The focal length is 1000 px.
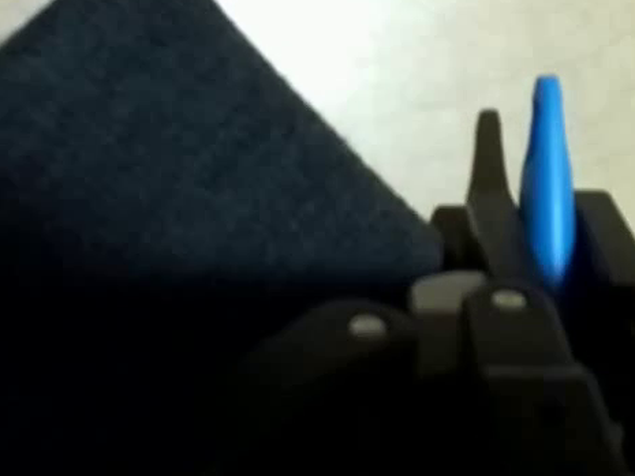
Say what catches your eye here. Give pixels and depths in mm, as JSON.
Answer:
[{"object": "lint roller", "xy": [549, 179], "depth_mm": 163}]

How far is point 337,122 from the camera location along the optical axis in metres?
0.178

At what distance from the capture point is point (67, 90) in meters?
0.165

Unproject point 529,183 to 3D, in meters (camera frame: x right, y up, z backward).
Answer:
(0.035, 0.009, -0.165)

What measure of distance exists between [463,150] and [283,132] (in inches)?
1.36

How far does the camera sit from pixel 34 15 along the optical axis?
166 millimetres

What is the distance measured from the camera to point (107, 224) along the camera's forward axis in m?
0.165

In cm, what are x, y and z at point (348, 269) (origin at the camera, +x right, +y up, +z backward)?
(0.5, -0.5, -17.1)

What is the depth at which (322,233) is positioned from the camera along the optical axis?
171 millimetres

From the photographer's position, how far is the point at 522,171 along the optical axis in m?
0.184

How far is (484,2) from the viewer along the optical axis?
0.182 m

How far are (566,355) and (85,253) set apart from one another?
0.273 feet

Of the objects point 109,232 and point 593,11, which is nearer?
point 109,232

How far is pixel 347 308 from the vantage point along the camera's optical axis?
0.123 meters
